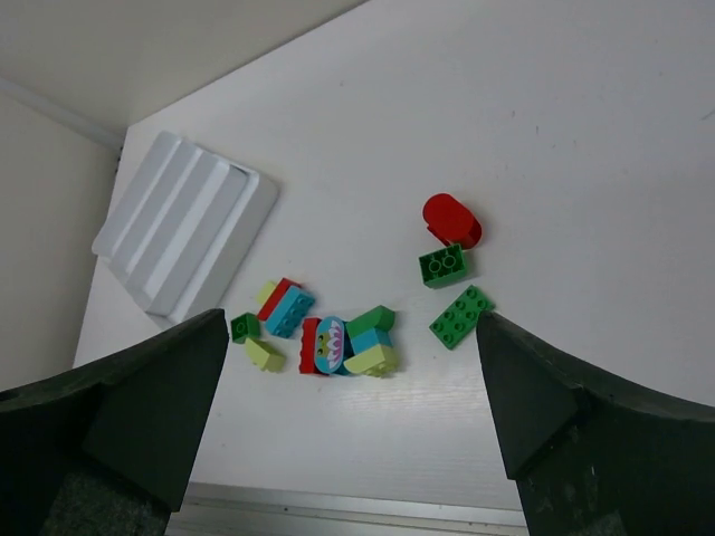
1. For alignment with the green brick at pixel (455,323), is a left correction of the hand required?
no
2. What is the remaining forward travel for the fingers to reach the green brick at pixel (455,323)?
The green brick at pixel (455,323): 15.8 cm.
